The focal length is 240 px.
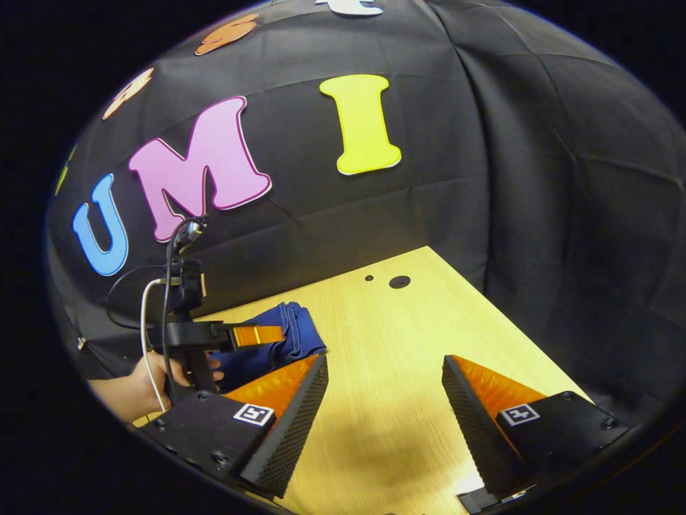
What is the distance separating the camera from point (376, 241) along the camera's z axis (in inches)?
24.26

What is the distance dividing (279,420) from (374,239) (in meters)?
0.570

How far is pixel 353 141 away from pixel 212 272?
54.5 centimetres

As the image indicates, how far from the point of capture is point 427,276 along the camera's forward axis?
521mm

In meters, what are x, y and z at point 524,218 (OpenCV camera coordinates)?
(0.473, -0.124, 0.457)

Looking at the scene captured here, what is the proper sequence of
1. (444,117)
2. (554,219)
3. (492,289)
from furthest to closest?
(492,289)
(444,117)
(554,219)

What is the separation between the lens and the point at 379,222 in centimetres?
58.7

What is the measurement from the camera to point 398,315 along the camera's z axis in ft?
1.446

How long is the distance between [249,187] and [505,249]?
722 millimetres

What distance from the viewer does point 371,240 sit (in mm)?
613

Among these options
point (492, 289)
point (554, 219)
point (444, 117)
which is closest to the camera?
point (554, 219)

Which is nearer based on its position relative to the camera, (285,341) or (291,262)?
(285,341)

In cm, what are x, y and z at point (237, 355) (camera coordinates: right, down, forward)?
(-24.2, 23.8, 42.5)

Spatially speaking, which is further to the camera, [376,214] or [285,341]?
[376,214]

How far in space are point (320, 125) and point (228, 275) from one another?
0.513 meters

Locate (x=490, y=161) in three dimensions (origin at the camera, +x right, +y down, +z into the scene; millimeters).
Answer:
(404, -320, 499)

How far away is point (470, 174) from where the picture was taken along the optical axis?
53.1 centimetres

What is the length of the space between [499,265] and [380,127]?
0.576 m

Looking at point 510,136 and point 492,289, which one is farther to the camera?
point 492,289

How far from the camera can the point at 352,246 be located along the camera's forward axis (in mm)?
617

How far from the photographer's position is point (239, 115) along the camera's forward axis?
0.396 meters

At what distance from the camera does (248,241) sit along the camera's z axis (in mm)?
561

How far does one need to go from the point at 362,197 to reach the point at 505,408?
21.35 inches
